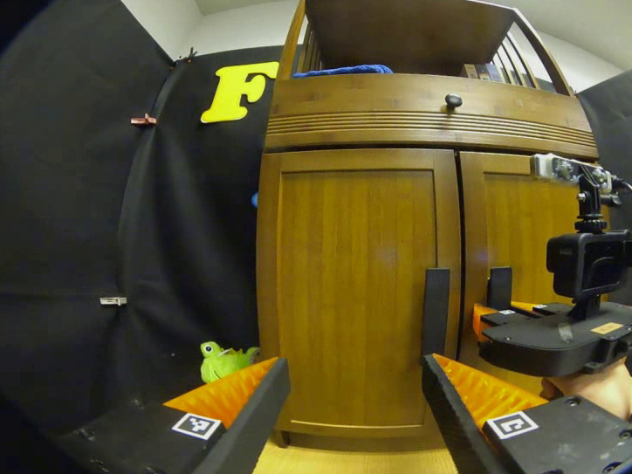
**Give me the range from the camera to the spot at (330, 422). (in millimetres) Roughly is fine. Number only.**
378

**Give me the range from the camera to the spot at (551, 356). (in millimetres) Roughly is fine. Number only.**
125

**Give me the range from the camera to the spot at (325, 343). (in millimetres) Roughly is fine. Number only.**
373

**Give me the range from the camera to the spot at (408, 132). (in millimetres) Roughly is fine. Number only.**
353

